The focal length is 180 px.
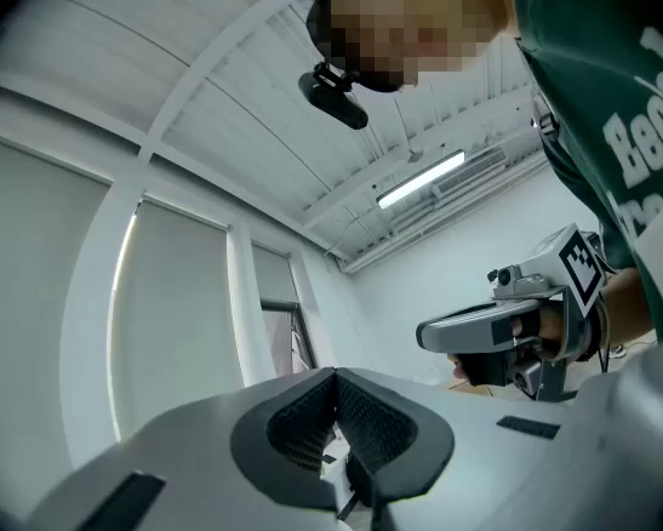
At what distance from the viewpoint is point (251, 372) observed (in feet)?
3.17

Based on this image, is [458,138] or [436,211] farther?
[436,211]

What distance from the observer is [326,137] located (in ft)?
4.55

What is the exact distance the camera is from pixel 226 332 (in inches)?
41.23

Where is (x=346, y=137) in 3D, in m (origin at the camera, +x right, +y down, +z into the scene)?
(0.123, -1.114, 1.431)

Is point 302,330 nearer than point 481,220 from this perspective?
Yes

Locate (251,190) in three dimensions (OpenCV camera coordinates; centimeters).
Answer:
(-68.3, -64.9, 146.2)

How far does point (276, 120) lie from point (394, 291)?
2.54 metres

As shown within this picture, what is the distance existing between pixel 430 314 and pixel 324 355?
1.67 metres

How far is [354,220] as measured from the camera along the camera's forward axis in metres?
2.44

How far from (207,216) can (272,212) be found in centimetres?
58.0

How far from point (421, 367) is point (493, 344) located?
2.76 metres

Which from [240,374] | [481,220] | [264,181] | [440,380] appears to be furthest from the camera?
[481,220]

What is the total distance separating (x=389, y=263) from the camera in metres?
2.85

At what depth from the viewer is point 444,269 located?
2429mm

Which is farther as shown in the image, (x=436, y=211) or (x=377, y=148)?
(x=436, y=211)

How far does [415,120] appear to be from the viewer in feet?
4.54

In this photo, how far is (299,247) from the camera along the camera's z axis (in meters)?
2.11

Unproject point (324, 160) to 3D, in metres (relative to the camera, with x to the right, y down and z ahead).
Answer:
(-0.067, -0.964, 1.574)

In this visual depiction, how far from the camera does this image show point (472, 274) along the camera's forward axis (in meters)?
2.21

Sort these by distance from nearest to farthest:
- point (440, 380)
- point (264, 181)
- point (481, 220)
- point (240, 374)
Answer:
point (240, 374) → point (264, 181) → point (440, 380) → point (481, 220)

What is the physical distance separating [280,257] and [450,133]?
2.17m

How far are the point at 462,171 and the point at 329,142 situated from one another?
171.8cm
